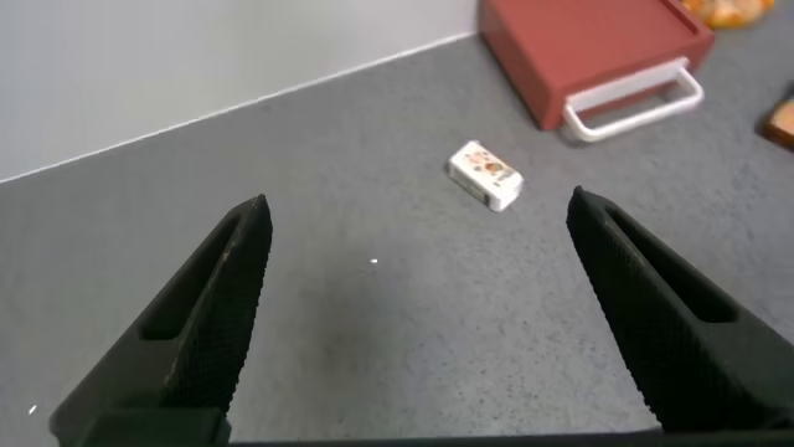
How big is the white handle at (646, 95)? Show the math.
Actual size ≈ 15.6 cm
Edge pixels: (569, 123), (695, 79)
Size in the image = √((695 − 569)² + (123 − 79)²) = 133 px
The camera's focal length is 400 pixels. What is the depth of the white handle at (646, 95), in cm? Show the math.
Distance from the camera = focal length × actual size ÷ size in the image = 400 × 15.6 ÷ 133 = 46.9 cm
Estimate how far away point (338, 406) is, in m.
0.416
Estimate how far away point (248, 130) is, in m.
0.614
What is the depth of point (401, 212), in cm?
50.6
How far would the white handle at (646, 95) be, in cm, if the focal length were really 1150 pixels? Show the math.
Distance from the camera = focal length × actual size ÷ size in the image = 1150 × 15.6 ÷ 133 = 134.9 cm
